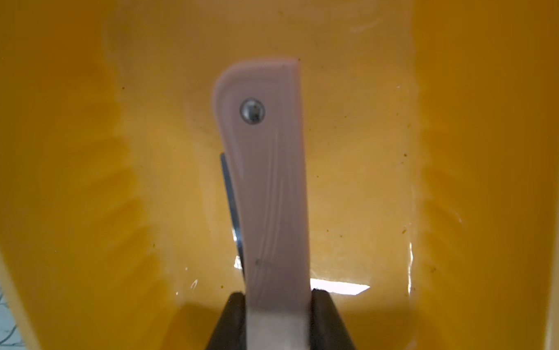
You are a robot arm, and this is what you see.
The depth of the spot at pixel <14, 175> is 0.092 meters.
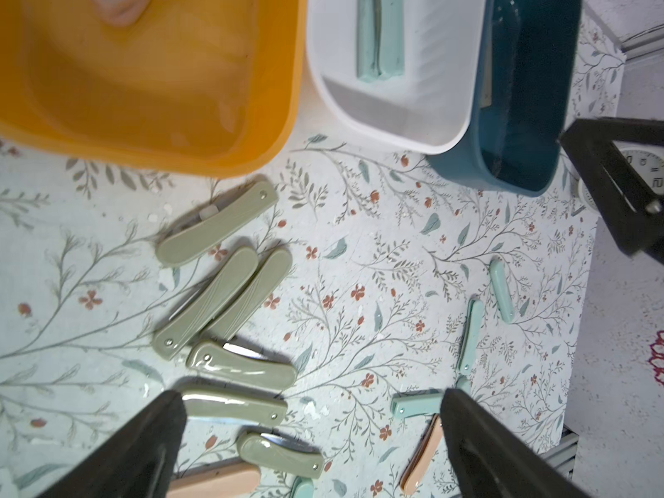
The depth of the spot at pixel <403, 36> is 0.270 meters.
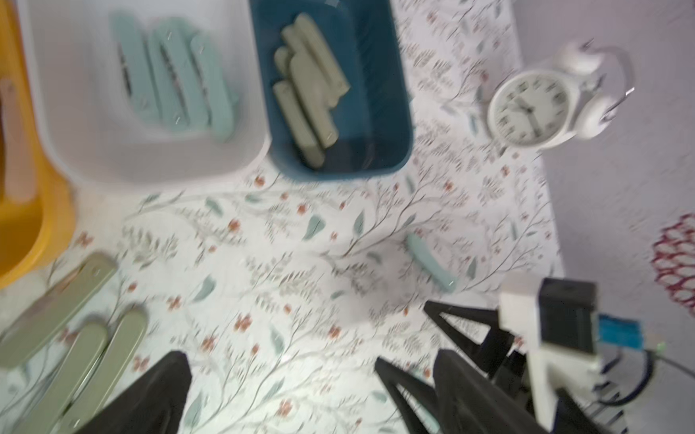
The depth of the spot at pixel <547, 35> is 0.538 meters.
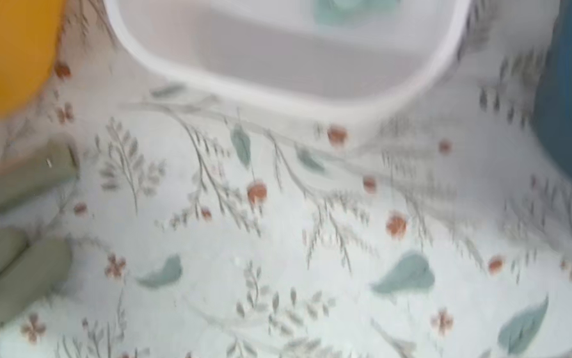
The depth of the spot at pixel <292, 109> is 0.181 meters.
